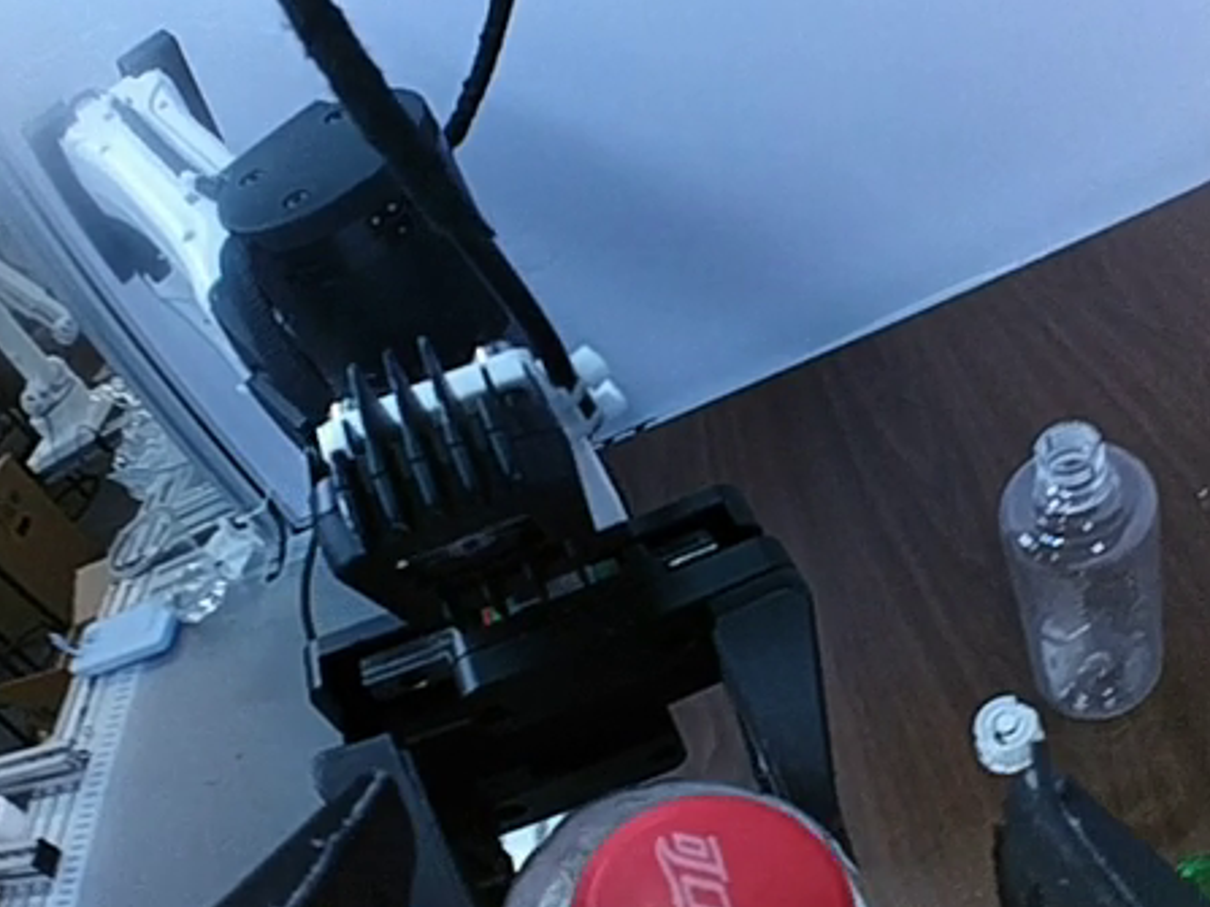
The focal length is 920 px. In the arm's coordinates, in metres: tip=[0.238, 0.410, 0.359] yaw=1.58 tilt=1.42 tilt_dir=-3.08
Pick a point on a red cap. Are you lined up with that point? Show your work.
Red cap: at (718, 889)
Where the gripper would land, going straight down: (707, 828)
Error right in the picture ≈ 0.005 m
Error up in the picture ≈ -0.012 m
Picture right, in the arm's axes = (cos(yaw), sin(yaw)) = (cos(1.58), sin(1.58)) = (-0.009, 1.000)
Picture up, in the arm's axes = (-sin(yaw), cos(yaw)) = (-1.000, -0.009)
Move = error right × picture right + error up × picture up = 0.005 × (-0.009, 1.000) + (-0.012) × (-1.000, -0.009) = (0.012, 0.005) m
Target = tip + move = (0.238, 0.410) + (0.012, 0.005) = (0.250, 0.415) m
Distance to move = √(0.012² + 0.005²) = 0.013 m
Lined up (within 0.02 m)? 0.013 < 0.02, so yes
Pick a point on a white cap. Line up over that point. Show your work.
White cap: at (1008, 726)
Where the gripper would land, going straight down: (707, 828)
Error right in the picture ≈ 0.036 m
Error up in the picture ≈ 0.184 m
Picture right, in the arm's axes = (cos(yaw), sin(yaw)) = (cos(1.58), sin(1.58)) = (-0.009, 1.000)
Picture up, in the arm's axes = (-sin(yaw), cos(yaw)) = (-1.000, -0.009)
Move = error right × picture right + error up × picture up = 0.036 × (-0.009, 1.000) + 0.184 × (-1.000, -0.009) = (-0.184, 0.034) m
Target = tip + move = (0.238, 0.410) + (-0.184, 0.034) = (0.054, 0.444) m
Distance to move = √((-0.184)² + 0.034²) = 0.187 m
Lined up before the move (within 0.02 m)? 0.187 ≥ 0.02, so no
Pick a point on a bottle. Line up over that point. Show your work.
Bottle: at (1078, 515)
Where the gripper would land, going straight down: (707, 828)
Error right in the picture ≈ 0.085 m
Error up in the picture ≈ 0.191 m
Picture right, in the arm's axes = (cos(yaw), sin(yaw)) = (cos(1.58), sin(1.58)) = (-0.009, 1.000)
Picture up, in the arm's axes = (-sin(yaw), cos(yaw)) = (-1.000, -0.009)
Move = error right × picture right + error up × picture up = 0.085 × (-0.009, 1.000) + 0.191 × (-1.000, -0.009) = (-0.192, 0.083) m
Target = tip + move = (0.238, 0.410) + (-0.192, 0.083) = (0.046, 0.493) m
Distance to move = √((-0.192)² + 0.083²) = 0.209 m
Lined up before the move (within 0.02 m)? 0.209 ≥ 0.02, so no
